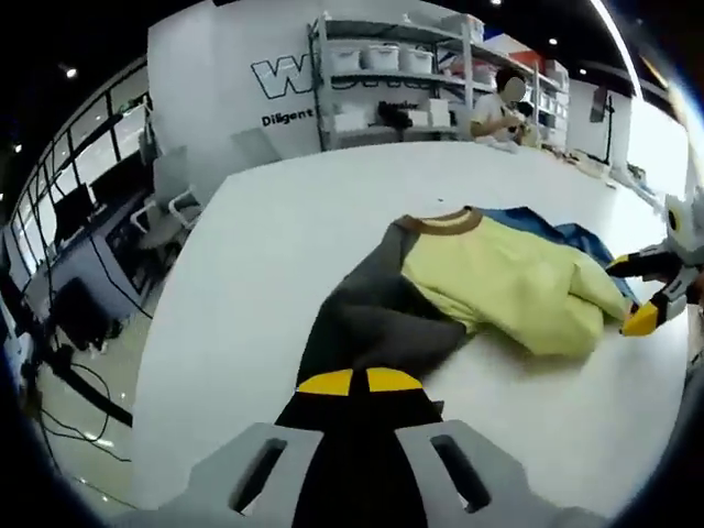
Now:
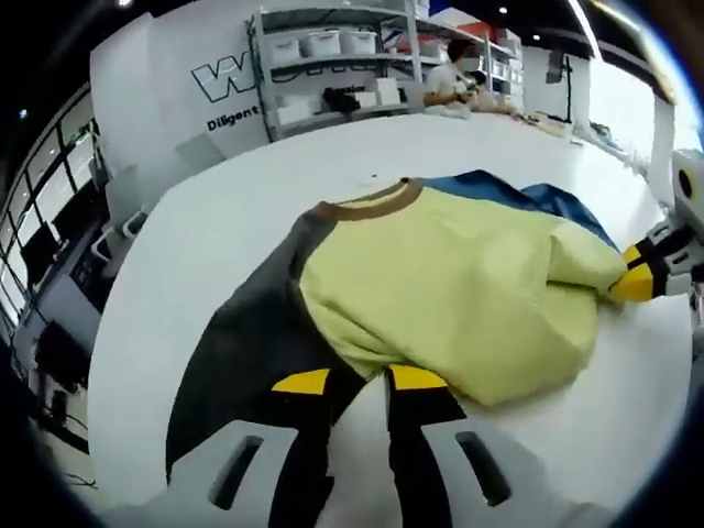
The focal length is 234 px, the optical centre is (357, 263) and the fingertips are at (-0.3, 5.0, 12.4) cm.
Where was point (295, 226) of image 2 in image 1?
[388, 232]
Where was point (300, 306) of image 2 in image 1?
[408, 291]
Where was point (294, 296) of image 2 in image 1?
[404, 281]
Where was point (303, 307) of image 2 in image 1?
[410, 292]
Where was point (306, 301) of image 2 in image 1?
[416, 286]
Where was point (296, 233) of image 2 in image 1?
[392, 238]
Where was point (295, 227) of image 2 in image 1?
[388, 232]
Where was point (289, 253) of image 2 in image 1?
[389, 252]
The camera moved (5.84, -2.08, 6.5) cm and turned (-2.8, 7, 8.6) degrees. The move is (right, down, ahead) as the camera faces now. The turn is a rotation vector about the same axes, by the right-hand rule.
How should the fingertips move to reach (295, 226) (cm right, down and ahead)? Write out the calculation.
Match in image 1: (388, 232)
Lens distortion: small
Corrected for the turn = (388, 232) rotated by (2.8, -7, -8.6) degrees = (354, 218)
Shift in x = 354 - 295 = 59 px
Pixels from centre = 354 - 357 = -3 px
Depth = (focal length × move right - pixels from centre × move ahead) / shift = (234 × 5.84 - (-3) × 6.5) / 59 = (1366.56 - (-19.5)) / 59 = 1386.06 / 59 = 23.5 cm
Right of the camera ≈ -6.5 cm
Down from the camera ≈ -3.9 cm
Offset = (right, down, depth) - fingertips = (-6.5, -3.9, 23.5) - (-0.3, 5.0, 12.4) = (-6.2, -8.9, 11.1) cm
Would closing now pinch that exact spot? no
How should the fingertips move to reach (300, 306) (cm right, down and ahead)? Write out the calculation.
Match in image 1: (408, 291)
Lens distortion: small
Corrected for the turn = (408, 291) rotated by (2.8, -7, -8.6) degrees = (381, 273)
Shift in x = 381 - 300 = 81 px
Pixels from centre = 381 - 357 = 24 px
Depth = (focal length × move right - pixels from centre × move ahead) / shift = (234 × 5.84 - 24 × 6.5) / 81 = (1366.56 - 156) / 81 = 1210.56 / 81 = 14.9 cm
Right of the camera = (x - centre x) × depth / focal length = (300 - 357) × 14.9 / 234 = -3.6 cm
Down from the camera = (y - centre y) × depth / focal length = (306 - 263) × 14.9 / 234 = 2.7 cm
Offset = (right, down, depth) - fingertips = (-3.6, 2.7, 14.9) - (-0.3, 5.0, 12.4) = (-3.3, -2.3, 2.5) cm
Would closing now pinch that exact spot? no
